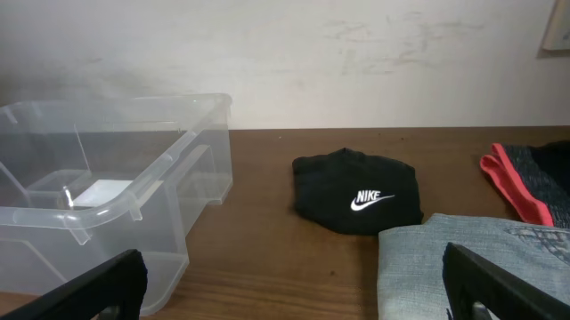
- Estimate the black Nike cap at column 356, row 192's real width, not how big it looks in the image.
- Approximately 15.9 cm.
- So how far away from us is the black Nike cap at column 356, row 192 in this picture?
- 35.6 cm from the camera.
